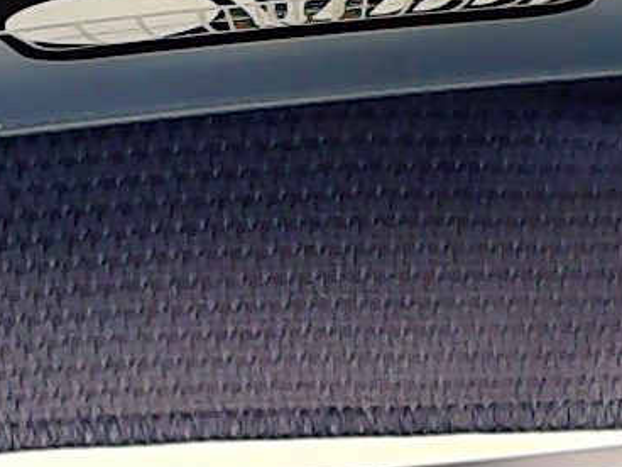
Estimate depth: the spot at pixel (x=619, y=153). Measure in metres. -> Approximately 0.247 m
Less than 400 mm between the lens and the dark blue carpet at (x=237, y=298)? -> Yep
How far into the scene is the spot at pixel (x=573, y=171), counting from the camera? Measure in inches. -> Approximately 9.7 in
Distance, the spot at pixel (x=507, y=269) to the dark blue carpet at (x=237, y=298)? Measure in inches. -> Approximately 2.4 in
